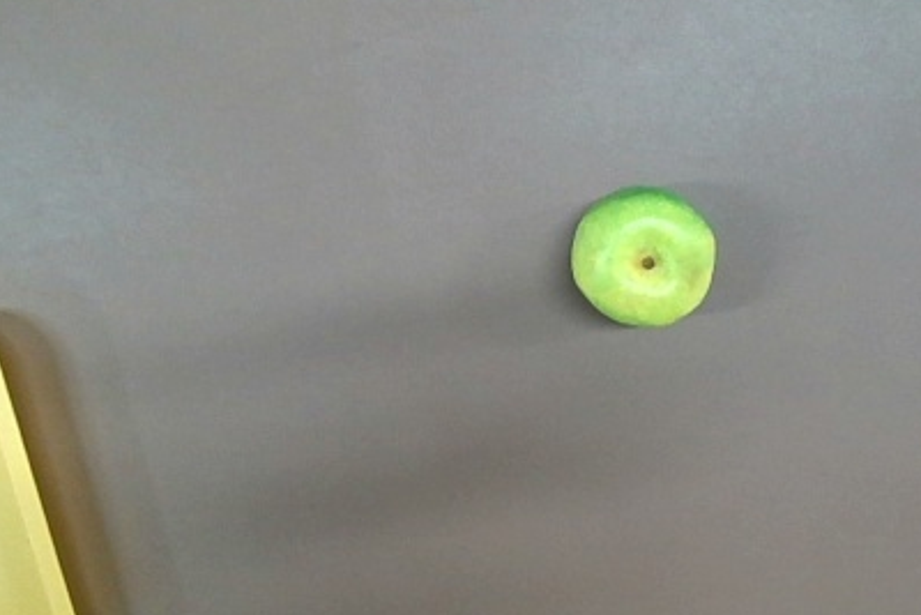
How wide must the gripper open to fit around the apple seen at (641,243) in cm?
Around 7.9 centimeters, I'd say.
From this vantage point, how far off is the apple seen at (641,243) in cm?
Somewhere near 48.9 centimeters.
